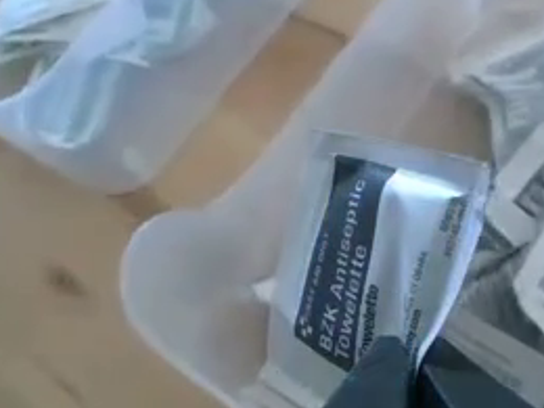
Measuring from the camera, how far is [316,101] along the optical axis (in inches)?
10.88

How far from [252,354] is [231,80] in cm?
11.6

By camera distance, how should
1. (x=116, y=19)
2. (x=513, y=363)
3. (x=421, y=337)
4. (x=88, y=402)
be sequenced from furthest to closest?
1. (x=116, y=19)
2. (x=88, y=402)
3. (x=513, y=363)
4. (x=421, y=337)

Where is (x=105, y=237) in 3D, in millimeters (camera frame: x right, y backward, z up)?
(-64, -277, -14)

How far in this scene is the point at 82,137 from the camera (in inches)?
11.37

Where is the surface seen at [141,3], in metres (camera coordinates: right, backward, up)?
(-0.051, -0.291, 0.080)

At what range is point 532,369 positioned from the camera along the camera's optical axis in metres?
0.174

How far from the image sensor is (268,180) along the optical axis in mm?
268

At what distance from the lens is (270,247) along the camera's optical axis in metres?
0.256

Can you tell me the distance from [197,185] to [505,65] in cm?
12.6

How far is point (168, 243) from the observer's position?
0.193 metres

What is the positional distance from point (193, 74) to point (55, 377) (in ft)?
0.427

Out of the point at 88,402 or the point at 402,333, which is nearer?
the point at 402,333

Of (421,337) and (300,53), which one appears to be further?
(300,53)

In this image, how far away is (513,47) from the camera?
25.6cm

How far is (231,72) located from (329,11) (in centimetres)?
4.9

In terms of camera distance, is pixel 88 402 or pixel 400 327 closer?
pixel 400 327

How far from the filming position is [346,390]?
8.3 cm

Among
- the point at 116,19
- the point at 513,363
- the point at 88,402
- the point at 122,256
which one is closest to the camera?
the point at 513,363

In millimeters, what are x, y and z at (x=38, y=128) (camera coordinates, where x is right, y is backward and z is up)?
(-94, -298, 30)

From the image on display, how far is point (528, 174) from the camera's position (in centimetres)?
21.8

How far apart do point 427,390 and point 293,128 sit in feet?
0.642
